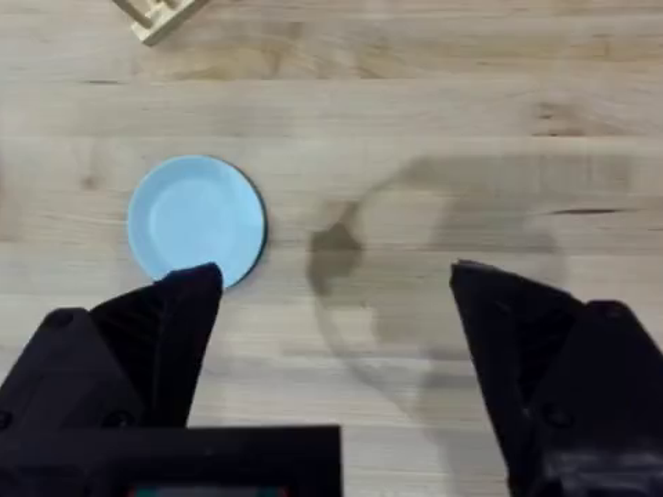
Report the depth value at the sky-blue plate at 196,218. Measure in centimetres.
Somewhere near 41.5 centimetres.
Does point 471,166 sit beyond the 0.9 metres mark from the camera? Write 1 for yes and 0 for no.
0
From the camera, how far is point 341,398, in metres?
About 0.421 metres.
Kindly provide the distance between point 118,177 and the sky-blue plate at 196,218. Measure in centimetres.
My estimate is 7.8 centimetres.
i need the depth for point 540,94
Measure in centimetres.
It's roughly 38.9 centimetres from the lens.
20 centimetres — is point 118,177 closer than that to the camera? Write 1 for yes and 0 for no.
0
